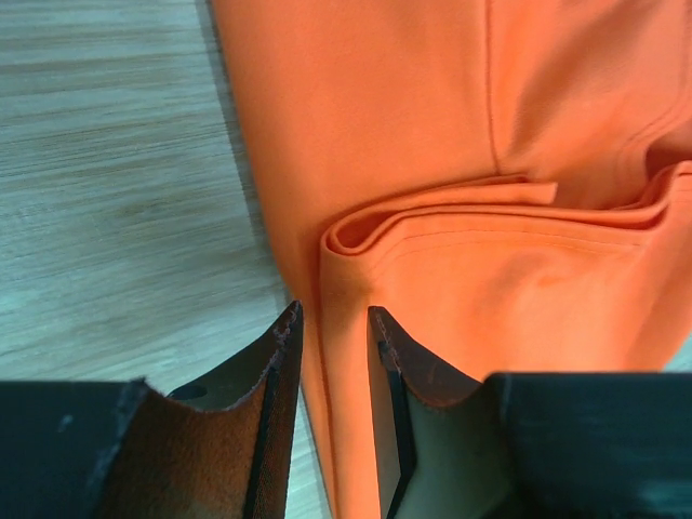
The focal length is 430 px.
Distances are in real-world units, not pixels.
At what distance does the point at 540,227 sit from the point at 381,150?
7.6 cm

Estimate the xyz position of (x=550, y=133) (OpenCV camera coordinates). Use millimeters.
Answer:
(80, -50, 165)

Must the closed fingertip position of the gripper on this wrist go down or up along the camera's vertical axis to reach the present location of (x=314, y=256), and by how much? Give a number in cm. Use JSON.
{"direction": "up", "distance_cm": 2.0}

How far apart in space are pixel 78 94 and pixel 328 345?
115 mm

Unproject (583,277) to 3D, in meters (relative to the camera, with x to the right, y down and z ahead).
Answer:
(0.115, 0.008, 0.205)

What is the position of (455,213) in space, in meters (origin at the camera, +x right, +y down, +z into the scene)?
(0.042, -0.019, 0.163)

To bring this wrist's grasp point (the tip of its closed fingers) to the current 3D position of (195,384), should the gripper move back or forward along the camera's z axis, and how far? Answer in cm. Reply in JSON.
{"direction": "back", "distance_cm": 7.0}

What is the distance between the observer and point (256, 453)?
0.064 m

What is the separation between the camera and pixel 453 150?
15.9cm

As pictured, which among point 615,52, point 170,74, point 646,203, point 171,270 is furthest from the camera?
point 646,203

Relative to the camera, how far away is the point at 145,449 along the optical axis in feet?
0.115

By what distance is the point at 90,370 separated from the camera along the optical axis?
13.8 cm

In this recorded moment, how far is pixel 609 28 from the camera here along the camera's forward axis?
0.161 m

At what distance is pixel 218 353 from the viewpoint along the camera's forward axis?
15.7cm

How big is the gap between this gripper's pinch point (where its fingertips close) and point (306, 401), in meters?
0.055

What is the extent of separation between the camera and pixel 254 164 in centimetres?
13.6

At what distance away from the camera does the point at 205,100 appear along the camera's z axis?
0.123 meters

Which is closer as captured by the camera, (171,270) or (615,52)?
(171,270)

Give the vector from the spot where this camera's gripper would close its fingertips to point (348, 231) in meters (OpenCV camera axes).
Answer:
(0.004, -0.029, 0.005)

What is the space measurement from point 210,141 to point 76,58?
0.038 m

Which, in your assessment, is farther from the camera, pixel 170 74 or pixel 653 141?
pixel 653 141

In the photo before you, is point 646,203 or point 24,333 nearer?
point 24,333

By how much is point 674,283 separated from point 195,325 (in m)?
0.255

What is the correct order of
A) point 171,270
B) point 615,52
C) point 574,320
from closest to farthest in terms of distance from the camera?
point 171,270, point 615,52, point 574,320

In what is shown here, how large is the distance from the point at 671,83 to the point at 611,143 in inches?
1.36

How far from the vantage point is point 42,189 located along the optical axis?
11.3 cm
